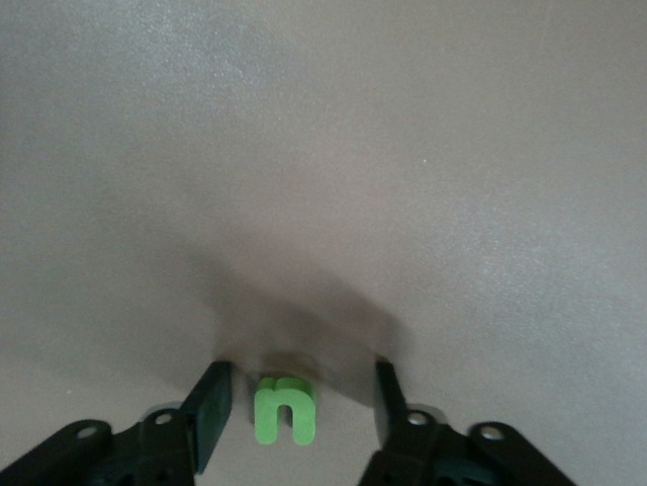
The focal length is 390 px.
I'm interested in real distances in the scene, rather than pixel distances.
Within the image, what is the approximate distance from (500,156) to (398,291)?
0.06 m

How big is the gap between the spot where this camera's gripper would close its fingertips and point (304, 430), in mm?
17

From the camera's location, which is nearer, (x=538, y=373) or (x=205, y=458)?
(x=205, y=458)

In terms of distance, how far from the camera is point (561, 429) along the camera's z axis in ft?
0.52

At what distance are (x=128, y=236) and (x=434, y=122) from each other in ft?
0.38

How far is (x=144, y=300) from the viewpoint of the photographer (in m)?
0.15

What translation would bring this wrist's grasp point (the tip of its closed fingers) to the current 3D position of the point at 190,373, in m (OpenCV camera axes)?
(-0.043, -0.013, -0.011)

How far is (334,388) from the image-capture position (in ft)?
0.51

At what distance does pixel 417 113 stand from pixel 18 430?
0.20 meters

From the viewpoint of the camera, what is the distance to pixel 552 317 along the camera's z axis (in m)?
0.15

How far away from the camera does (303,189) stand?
0.14 m

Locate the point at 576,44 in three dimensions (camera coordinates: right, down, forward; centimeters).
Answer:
(8.4, -6.8, 13.1)

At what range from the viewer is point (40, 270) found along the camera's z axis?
14.5cm

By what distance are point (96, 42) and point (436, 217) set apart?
0.430 ft

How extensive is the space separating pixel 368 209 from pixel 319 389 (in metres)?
0.07

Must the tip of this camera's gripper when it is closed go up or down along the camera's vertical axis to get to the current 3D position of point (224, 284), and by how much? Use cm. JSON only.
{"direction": "up", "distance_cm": 4.9}

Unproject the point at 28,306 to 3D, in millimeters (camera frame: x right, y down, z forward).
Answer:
(-113, 22, 147)

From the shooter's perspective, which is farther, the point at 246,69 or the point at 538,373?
the point at 538,373

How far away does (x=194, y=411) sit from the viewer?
0.397 ft

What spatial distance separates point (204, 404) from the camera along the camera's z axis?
127 millimetres

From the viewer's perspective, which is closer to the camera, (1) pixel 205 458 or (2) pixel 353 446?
(1) pixel 205 458

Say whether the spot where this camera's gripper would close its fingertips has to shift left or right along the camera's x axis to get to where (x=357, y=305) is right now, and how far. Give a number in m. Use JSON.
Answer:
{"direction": "right", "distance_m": 0.022}

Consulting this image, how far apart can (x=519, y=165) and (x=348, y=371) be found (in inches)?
3.90

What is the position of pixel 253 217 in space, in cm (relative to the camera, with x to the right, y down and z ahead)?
(-2.7, -1.1, 14.2)

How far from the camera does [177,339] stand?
15.0 cm
